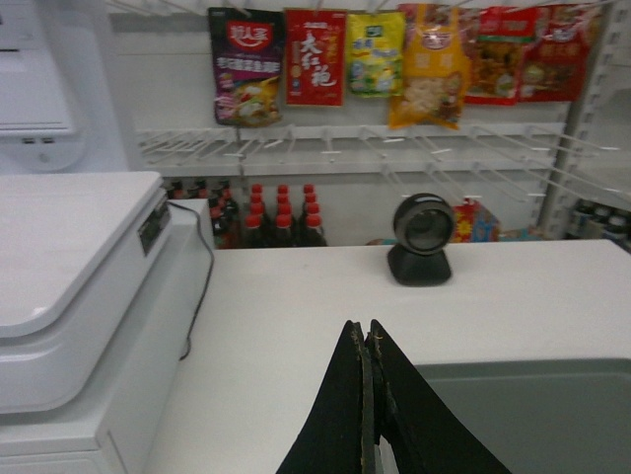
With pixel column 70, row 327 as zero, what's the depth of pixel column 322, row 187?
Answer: 86.0 cm
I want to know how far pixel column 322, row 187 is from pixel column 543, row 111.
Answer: 62.7 cm
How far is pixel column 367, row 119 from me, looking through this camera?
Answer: 104.0 cm
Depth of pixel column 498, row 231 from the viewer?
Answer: 93.5 cm
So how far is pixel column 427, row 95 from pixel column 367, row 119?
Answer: 16.1 cm
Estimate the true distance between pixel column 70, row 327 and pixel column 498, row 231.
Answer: 89.2 cm
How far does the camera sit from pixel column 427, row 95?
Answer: 98.0 cm
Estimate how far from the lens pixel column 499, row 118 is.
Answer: 106.0 cm
